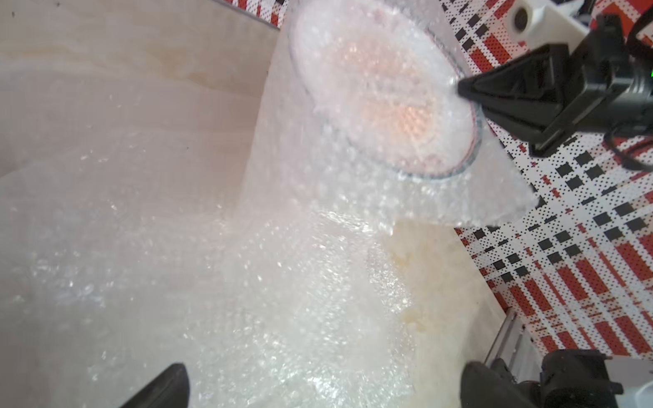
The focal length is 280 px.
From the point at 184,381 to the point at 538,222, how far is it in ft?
2.40

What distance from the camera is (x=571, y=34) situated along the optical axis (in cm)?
25.9

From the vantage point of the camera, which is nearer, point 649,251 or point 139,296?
point 139,296

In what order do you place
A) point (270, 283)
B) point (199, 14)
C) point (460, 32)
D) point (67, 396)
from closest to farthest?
point (67, 396)
point (270, 283)
point (199, 14)
point (460, 32)

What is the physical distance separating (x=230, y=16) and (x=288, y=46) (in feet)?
1.46

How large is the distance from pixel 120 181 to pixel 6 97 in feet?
0.34

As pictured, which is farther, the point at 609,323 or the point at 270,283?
the point at 609,323

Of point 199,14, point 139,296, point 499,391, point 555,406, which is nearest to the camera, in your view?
point 499,391

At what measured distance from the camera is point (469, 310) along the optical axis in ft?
1.70

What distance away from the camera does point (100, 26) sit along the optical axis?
0.33m

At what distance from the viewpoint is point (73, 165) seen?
0.23 m

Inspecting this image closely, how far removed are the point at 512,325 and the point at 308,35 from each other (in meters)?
0.67

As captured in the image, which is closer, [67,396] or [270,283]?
[67,396]

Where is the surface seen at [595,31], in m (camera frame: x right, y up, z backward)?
(0.207, 0.124, -0.226)

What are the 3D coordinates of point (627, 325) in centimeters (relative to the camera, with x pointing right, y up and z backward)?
(57.6, -21.9, -53.4)

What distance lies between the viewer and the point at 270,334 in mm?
252

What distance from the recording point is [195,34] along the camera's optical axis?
1.436 ft

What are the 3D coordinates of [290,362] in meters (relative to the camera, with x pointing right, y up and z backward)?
(-0.033, -0.136, -0.249)

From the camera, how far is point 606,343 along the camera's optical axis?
55.4cm

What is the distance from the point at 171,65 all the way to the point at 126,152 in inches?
6.29

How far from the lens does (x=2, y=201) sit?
0.622 ft

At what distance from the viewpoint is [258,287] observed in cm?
26.9

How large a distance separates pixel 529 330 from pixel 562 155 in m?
0.37
